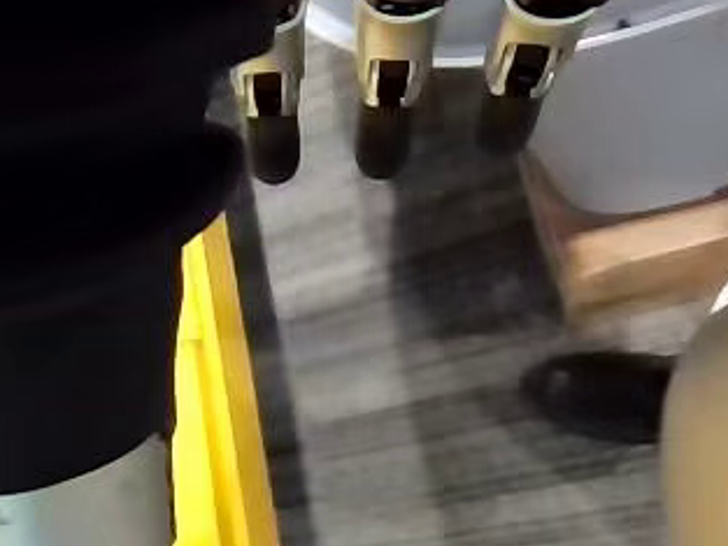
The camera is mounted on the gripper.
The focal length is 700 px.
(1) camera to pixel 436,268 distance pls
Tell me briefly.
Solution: Roughly 0.638 meters from the viewpoint.
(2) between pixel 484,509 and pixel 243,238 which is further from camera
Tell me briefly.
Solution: Pixel 243,238 is farther.
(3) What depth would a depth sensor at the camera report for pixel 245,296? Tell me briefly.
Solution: It's 0.682 meters away.
